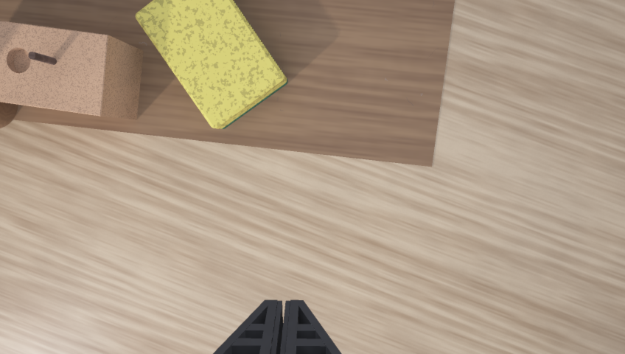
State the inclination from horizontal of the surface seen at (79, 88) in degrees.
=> 0
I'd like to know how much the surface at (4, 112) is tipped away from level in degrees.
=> 90
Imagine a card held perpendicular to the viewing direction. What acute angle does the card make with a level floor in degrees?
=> 6
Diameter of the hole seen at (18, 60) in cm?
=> 1.6
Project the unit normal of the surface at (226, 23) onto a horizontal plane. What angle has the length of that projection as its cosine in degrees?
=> 90
